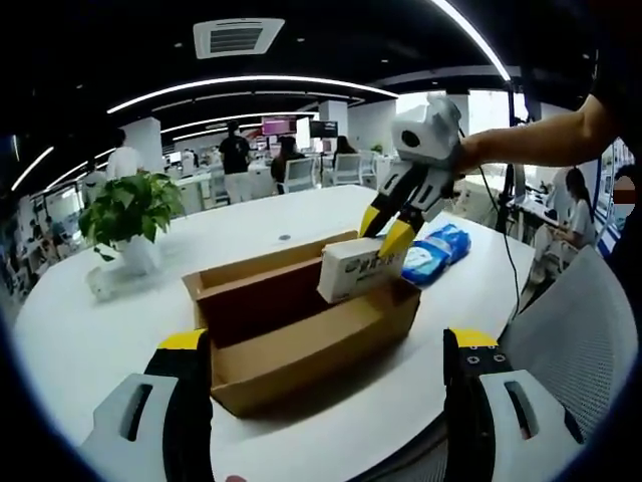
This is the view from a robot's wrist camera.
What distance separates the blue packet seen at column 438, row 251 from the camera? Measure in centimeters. About 46.8 centimeters.
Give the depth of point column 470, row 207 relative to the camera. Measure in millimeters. About 2607 millimeters.
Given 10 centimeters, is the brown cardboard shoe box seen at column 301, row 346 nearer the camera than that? No.
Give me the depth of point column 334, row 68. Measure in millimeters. About 3631 millimeters.
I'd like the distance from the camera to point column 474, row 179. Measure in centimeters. About 204.5 centimeters.
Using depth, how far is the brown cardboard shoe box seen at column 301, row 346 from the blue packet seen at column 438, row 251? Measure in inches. About 15.0 inches.
